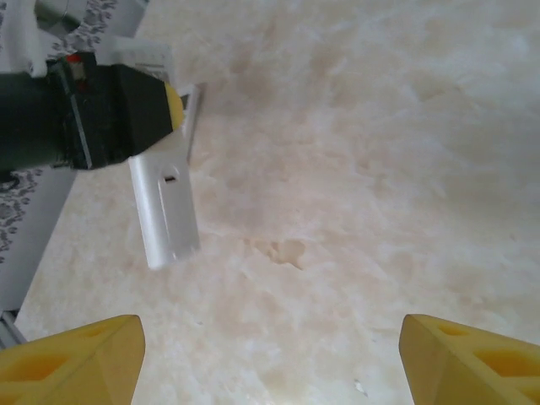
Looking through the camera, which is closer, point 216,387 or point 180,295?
point 216,387

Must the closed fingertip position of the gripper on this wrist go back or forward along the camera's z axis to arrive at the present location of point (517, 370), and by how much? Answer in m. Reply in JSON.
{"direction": "back", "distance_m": 0.023}

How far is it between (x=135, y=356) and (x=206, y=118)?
15.98 inches

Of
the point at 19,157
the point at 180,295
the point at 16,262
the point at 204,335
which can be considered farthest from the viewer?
the point at 16,262

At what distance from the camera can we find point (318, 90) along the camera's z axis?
1.185ft

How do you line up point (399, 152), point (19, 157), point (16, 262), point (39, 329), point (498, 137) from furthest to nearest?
point (16, 262) > point (39, 329) > point (399, 152) > point (498, 137) > point (19, 157)

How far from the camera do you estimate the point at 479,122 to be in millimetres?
259

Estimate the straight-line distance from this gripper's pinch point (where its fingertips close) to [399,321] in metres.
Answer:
0.19

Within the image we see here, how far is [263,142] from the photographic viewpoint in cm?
38.4

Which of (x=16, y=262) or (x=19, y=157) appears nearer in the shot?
(x=19, y=157)

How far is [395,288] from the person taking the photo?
259mm

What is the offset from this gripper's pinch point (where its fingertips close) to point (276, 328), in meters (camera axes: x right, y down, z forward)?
(0.005, 0.078, 0.212)

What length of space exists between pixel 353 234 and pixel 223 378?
18.8cm

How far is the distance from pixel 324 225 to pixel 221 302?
13.8 centimetres

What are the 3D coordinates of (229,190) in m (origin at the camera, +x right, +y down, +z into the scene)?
(-0.049, -0.019, 0.393)

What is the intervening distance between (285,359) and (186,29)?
0.54 m

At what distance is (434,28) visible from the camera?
305mm

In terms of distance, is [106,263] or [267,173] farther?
[106,263]

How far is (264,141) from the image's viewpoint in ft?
1.26

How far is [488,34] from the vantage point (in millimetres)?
275

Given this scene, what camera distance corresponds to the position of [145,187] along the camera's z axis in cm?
25.7

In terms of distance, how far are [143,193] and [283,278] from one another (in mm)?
149

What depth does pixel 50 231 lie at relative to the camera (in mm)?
672

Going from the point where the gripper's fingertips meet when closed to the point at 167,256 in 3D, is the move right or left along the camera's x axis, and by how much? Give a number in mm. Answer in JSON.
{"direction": "left", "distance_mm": 85}

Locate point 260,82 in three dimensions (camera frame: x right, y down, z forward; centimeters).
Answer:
(-1.2, -15.6, 41.9)

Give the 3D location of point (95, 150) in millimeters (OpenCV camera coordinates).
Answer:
(-100, -32, 189)
